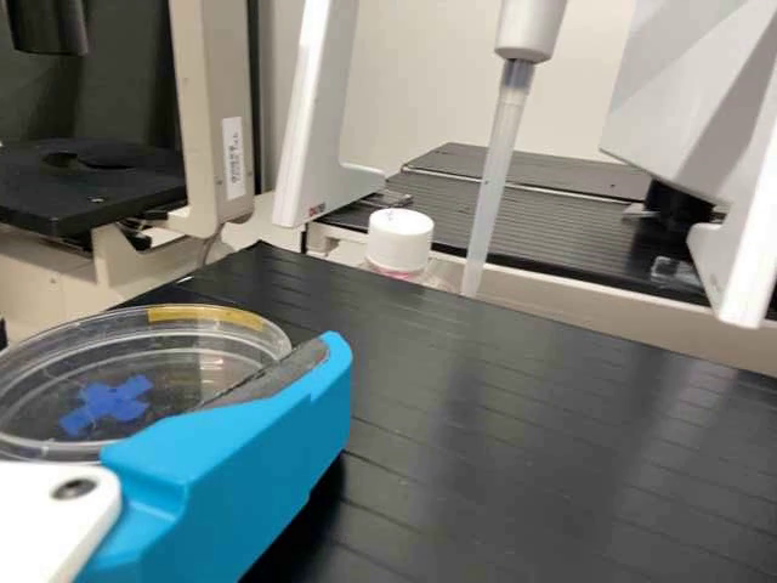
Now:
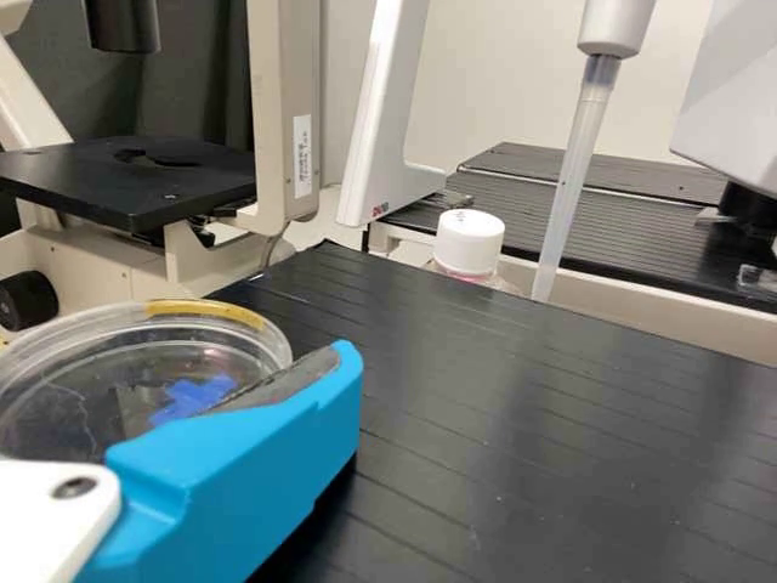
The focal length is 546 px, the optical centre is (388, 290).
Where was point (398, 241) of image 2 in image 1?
[337, 241]
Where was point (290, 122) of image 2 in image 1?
[219, 124]
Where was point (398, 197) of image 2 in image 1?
[336, 197]
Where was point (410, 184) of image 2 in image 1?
[348, 184]
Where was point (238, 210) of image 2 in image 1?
[170, 213]
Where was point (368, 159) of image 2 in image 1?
[300, 160]
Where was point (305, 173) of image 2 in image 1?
[237, 174]
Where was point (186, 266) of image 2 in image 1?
[117, 270]
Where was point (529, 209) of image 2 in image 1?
[466, 208]
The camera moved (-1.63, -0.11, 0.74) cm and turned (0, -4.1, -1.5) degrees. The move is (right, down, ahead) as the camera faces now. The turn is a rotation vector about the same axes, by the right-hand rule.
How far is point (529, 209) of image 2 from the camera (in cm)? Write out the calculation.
In image 1: (466, 208)
Lens distortion: small
With the camera's turn undone = (466, 208) rotated by (0, 4.1, 1.5) degrees = (509, 210)
Disparity in x = 509 − 529 = -20 px
Pixels from centre = 509 − 388 = 121 px
Depth = (focal length × move right − pixels from centre × move ahead) ÷ disparity = (546 × (-1.63) − 121 × 0.74) ÷ (-20) = (-889.98 − 89.54) ÷ (-20) = -979.52 ÷ (-20) = 49.0 cm
